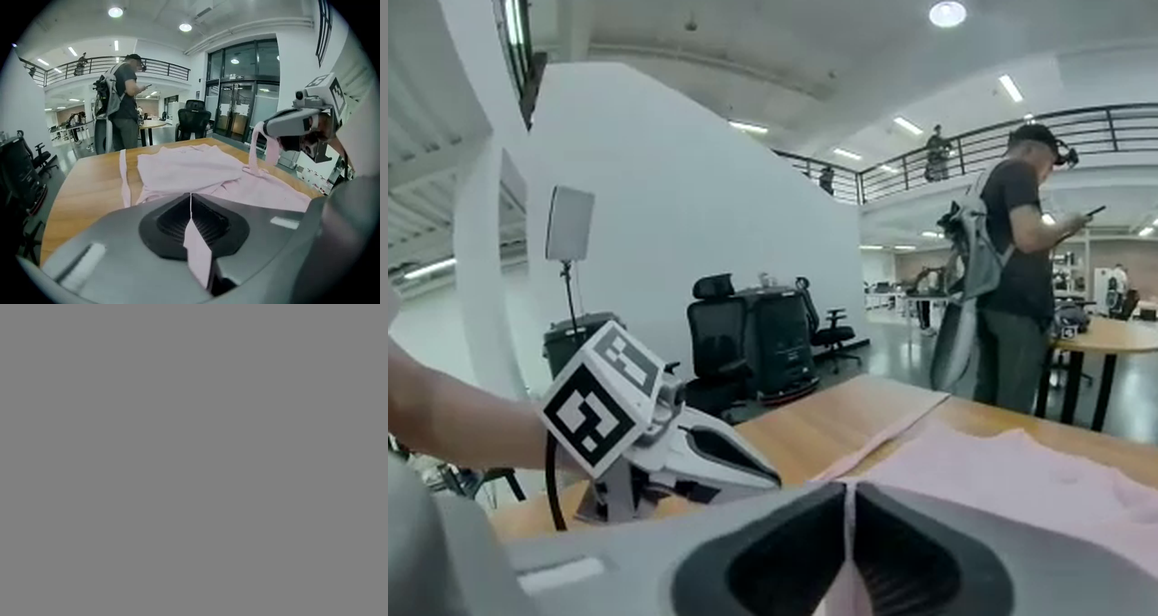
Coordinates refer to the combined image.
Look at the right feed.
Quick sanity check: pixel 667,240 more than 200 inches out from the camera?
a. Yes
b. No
b. No

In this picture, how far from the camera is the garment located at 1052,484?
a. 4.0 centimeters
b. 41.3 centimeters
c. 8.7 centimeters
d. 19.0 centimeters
d. 19.0 centimeters

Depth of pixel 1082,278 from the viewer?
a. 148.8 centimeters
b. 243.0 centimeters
b. 243.0 centimeters

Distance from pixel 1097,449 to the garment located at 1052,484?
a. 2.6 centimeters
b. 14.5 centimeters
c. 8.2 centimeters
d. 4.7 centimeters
b. 14.5 centimeters

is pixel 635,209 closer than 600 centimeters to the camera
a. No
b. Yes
b. Yes

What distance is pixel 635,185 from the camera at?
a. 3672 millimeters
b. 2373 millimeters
b. 2373 millimeters

